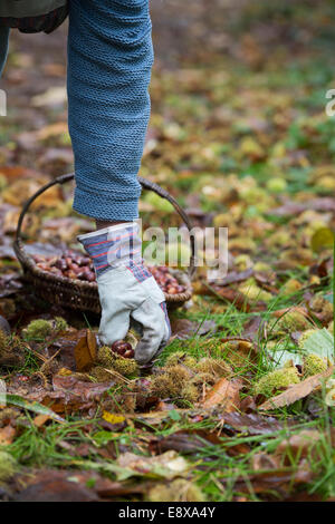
<question>To pick up the wicker basket at (89, 289), how wide is it across, in m? Round it. Number only.</question>
<answer>0.3</answer>
<question>closest to cam between the white work glove at (127, 290) and the basket handle at (144, 186)?</question>
<answer>white work glove</answer>
<question>How much does the ribbed knit cuff at (106, 205) measure along its longest side, in m? Round it. Number only.</question>
<answer>0.1</answer>
<question>Given the spiky chestnut husk at (175, 492) and the plaid fabric cuff at (116, 250), return the one farther from the camera.</question>
<answer>plaid fabric cuff</answer>
<question>What depth would a depth sensor at the camera report for the ribbed knit cuff at (106, 205), in m? Round it. Number only.</question>
<answer>1.5</answer>
